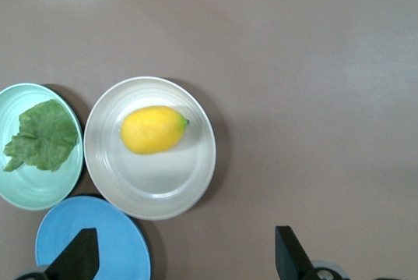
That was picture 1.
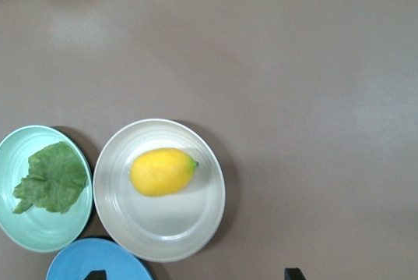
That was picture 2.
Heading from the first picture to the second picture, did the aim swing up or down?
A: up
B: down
A: up
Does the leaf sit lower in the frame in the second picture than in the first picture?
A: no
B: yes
B: yes
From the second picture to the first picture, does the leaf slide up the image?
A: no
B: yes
B: yes
